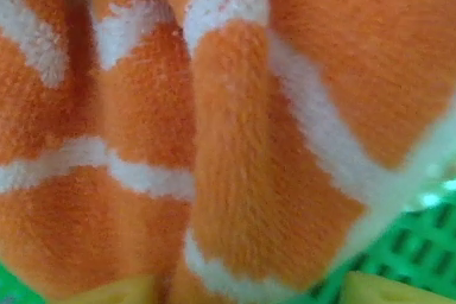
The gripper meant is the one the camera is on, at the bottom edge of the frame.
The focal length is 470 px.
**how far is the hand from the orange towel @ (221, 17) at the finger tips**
The gap is 5.6cm.

